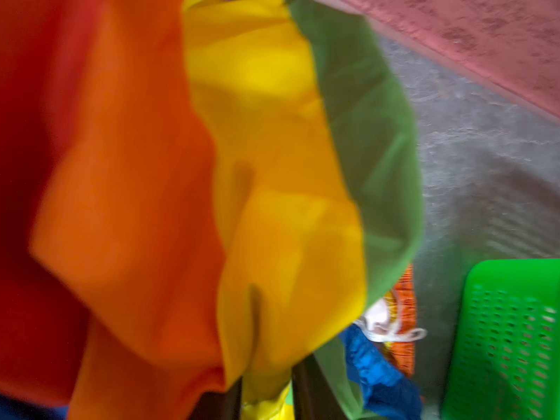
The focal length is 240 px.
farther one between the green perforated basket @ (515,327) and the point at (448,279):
the point at (448,279)
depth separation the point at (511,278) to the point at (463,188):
4 centimetres
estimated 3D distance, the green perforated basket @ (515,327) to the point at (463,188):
14 centimetres
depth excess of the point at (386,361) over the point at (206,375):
12 centimetres
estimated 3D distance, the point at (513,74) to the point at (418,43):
16 centimetres
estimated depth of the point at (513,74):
33 centimetres
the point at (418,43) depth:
27 centimetres
